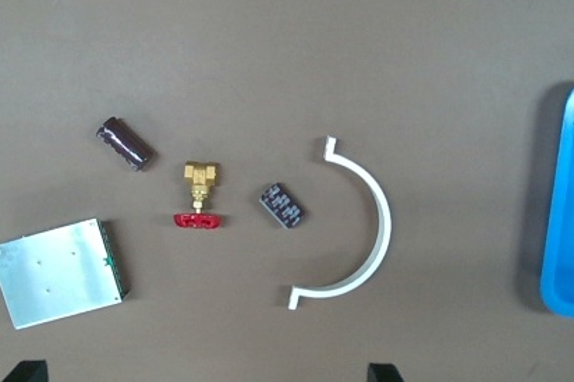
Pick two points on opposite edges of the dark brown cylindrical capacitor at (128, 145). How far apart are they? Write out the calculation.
True size ≈ 6.4 cm
Opposite edges: (103, 123), (147, 162)
Size in the image = √((147 - 103)² + (162 - 123)²) = 59 px
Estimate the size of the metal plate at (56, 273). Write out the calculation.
True size ≈ 13.3 cm
Opposite edges: (1, 289), (113, 258)
Size in the image = √((113 - 1)² + (289 - 258)²) = 116 px
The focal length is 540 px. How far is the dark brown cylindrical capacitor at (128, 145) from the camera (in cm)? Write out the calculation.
Depth = focal length · true size / size in the image = 540 · 6.4 / 59 = 58.6 cm
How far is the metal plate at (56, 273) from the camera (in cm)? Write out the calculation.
Depth = focal length · true size / size in the image = 540 · 13.3 / 116 = 61.9 cm
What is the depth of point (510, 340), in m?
0.630
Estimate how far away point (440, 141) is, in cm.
60.7
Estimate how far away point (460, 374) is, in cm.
63.7
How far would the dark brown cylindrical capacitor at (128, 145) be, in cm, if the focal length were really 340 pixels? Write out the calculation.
Depth = focal length · true size / size in the image = 340 · 6.4 / 59 = 36.9 cm
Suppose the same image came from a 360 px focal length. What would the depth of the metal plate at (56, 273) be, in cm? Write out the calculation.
Depth = focal length · true size / size in the image = 360 · 13.3 / 116 = 41.3 cm
